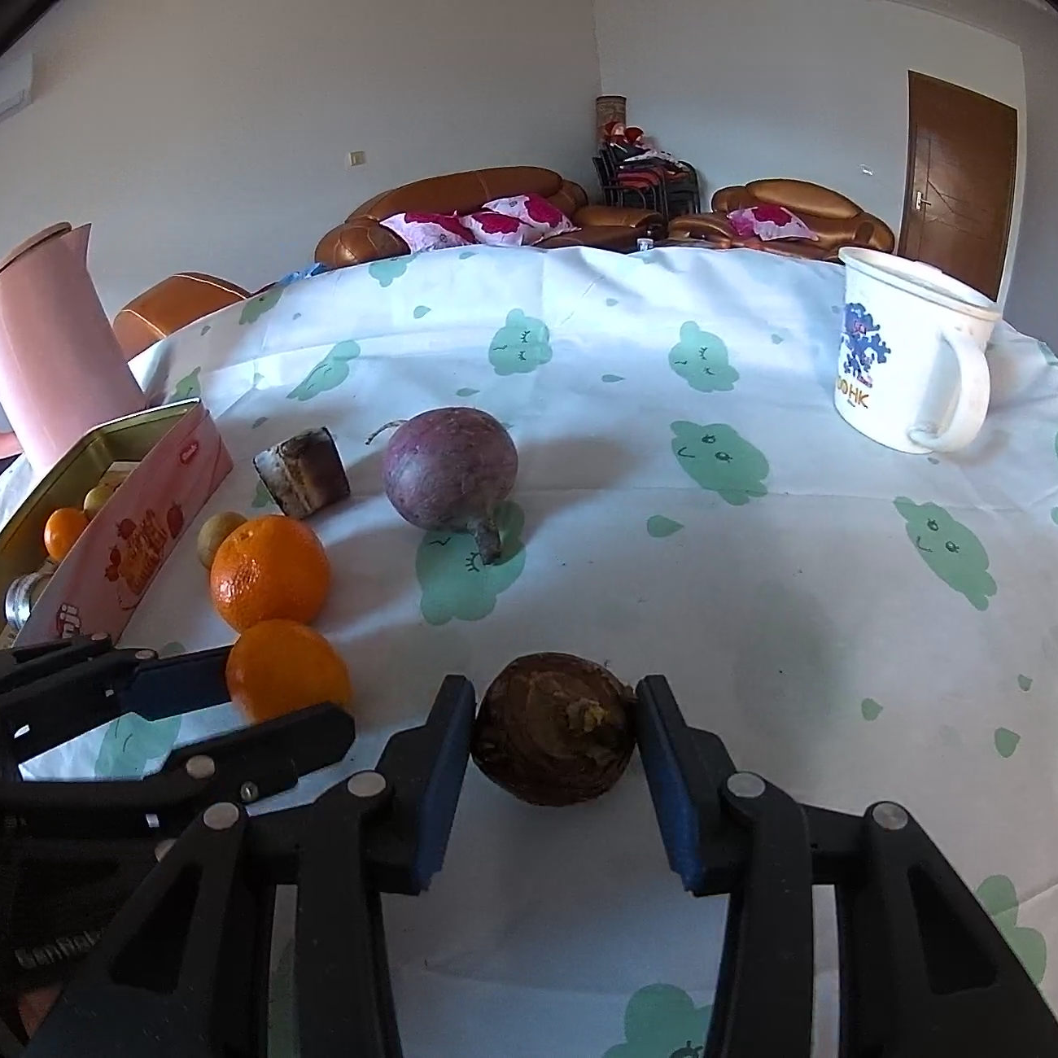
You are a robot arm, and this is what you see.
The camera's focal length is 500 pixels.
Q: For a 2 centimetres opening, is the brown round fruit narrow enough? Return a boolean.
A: False
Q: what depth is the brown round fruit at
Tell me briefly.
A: Looks like 10.6 centimetres.
